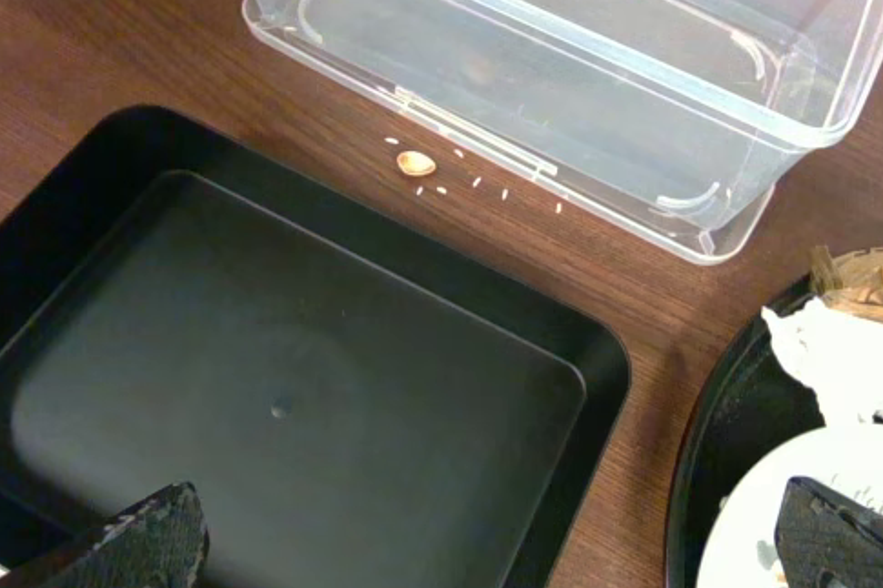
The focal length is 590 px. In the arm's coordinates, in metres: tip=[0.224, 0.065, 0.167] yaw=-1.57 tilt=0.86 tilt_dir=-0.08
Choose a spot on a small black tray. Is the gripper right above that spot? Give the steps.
Small black tray: at (756, 408)
Going straight down, the gripper lands at: (456, 536)
Error right in the image ≈ 0.146 m
Error up in the image ≈ 0.060 m
Image right, in the arm's axes = (cos(yaw), sin(yaw)) = (cos(-1.57), sin(-1.57)) = (0.001, -1.000)
Image up, in the arm's axes = (-sin(yaw), cos(yaw)) = (1.000, 0.001)
Move = error right × image right + error up × image up = 0.146 × (0.001, -1.000) + 0.060 × (1.000, 0.001) = (0.060, -0.146) m
New position = tip + move = (0.224, 0.065) + (0.060, -0.146) = (0.284, -0.081) m
Length of the move = √(0.060² + (-0.146)²) = 0.158 m
Lined up (within 0.02 m)? 0.158 ≥ 0.02, so no
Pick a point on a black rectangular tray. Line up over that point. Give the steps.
Black rectangular tray: at (201, 328)
Going straight down, the gripper lands at: (456, 536)
Error right in the image ≈ -0.124 m
Error up in the image ≈ 0.091 m
Image right, in the arm's axes = (cos(yaw), sin(yaw)) = (cos(-1.57), sin(-1.57)) = (0.001, -1.000)
Image up, in the arm's axes = (-sin(yaw), cos(yaw)) = (1.000, 0.001)
Move = error right × image right + error up × image up = -0.124 × (0.001, -1.000) + 0.091 × (1.000, 0.001) = (0.091, 0.124) m
New position = tip + move = (0.224, 0.065) + (0.091, 0.124) = (0.315, 0.189) m
Length of the move = √(0.091² + 0.124²) = 0.154 m
Lined up before moving (within 0.02 m)? 0.154 ≥ 0.02, so no
